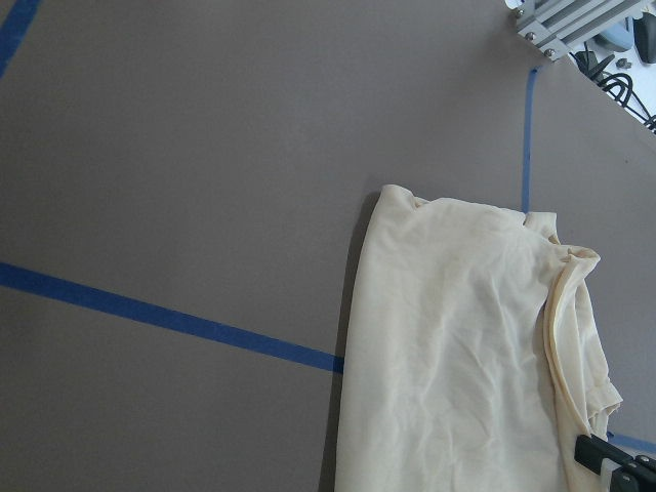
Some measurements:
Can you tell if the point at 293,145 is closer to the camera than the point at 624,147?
Yes.

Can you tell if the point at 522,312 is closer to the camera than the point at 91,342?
No.

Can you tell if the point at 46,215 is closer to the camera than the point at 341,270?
Yes.

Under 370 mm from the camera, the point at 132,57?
Yes.

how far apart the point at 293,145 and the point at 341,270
88 mm.

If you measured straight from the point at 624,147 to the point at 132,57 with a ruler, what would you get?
563 mm.

